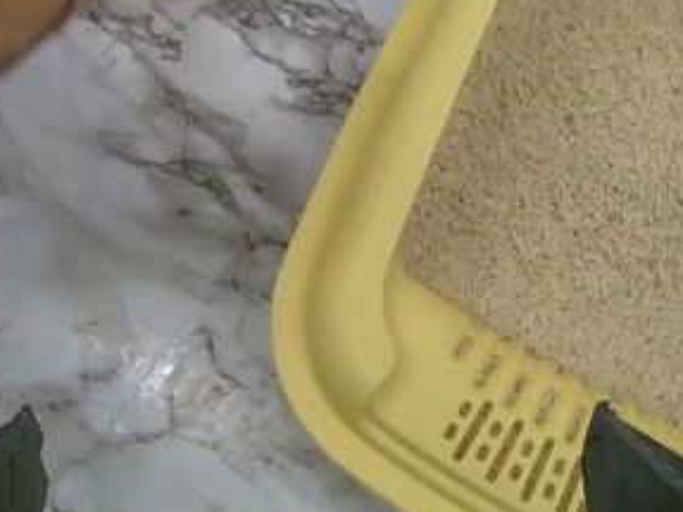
The spot at (417,179) appears at a camera distance of 33 cm.
The spot at (232,453) has a depth from the camera of 40 cm.
The camera is separated from the spot at (674,356) by 42 cm.
